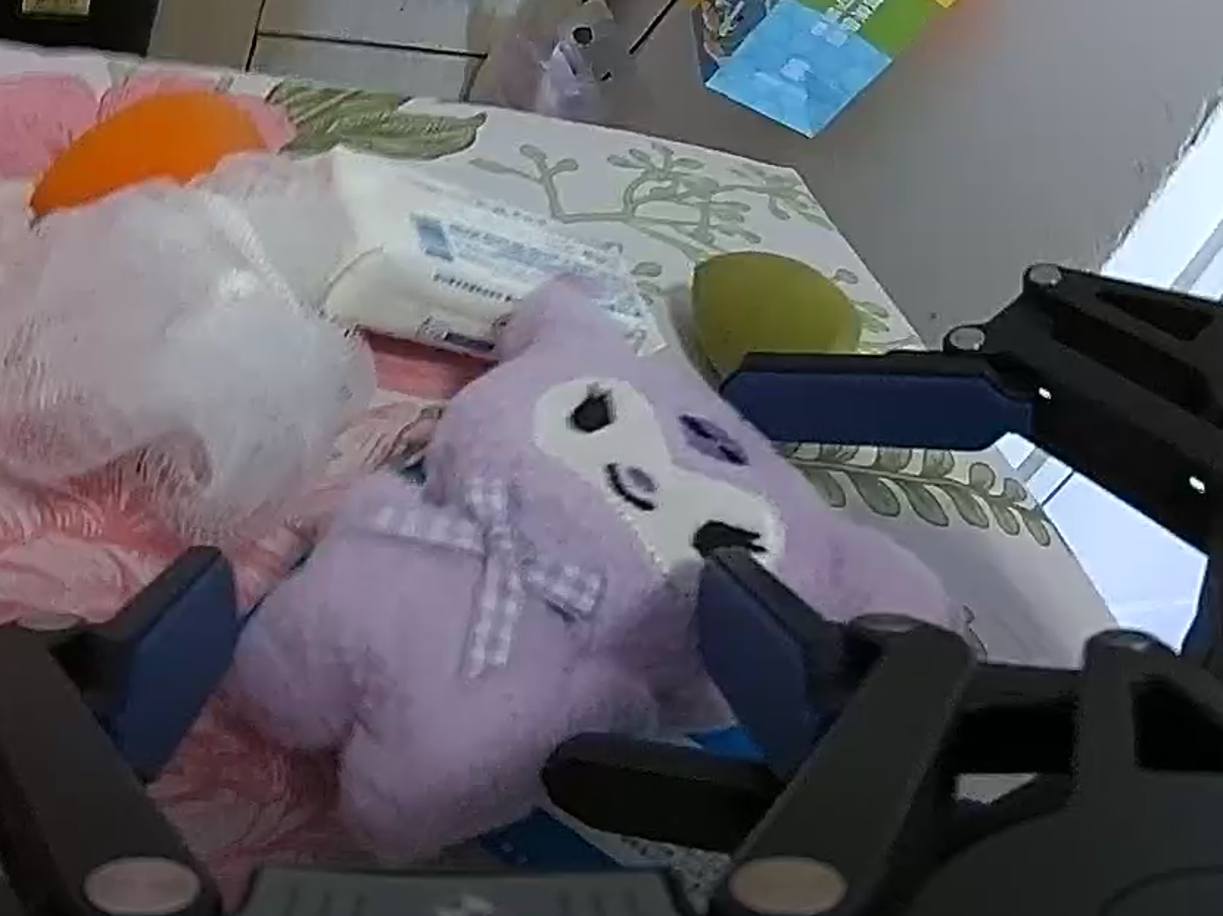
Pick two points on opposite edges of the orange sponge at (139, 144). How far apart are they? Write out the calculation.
Real size ≈ 4.7 cm
Endpoints: (47, 166), (251, 119)
Apparent size = √((251 − 47)² + (166 − 119)²) = 209 px
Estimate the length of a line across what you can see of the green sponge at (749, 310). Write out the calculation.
Real size ≈ 4.2 cm
Endpoints: (692, 323), (842, 290)
Apparent size = √((842 − 692)² + (323 − 290)²) = 154 px
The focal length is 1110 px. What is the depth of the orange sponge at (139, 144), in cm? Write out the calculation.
Distance from the camera = focal length × real size ÷ apparent size = 1110 × 4.7 ÷ 209 = 25.0 cm
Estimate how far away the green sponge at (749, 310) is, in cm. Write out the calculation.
Distance from the camera = focal length × real size ÷ apparent size = 1110 × 4.2 ÷ 154 = 30.3 cm
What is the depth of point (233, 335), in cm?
18.0
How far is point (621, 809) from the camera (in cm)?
13.8
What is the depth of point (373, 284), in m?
0.232
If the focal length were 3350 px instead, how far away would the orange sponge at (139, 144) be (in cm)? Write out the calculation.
Distance from the camera = focal length × real size ÷ apparent size = 3350 × 4.7 ÷ 209 = 75.3 cm
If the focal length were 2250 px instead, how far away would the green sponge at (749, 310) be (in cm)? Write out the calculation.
Distance from the camera = focal length × real size ÷ apparent size = 2250 × 4.2 ÷ 154 = 61.4 cm
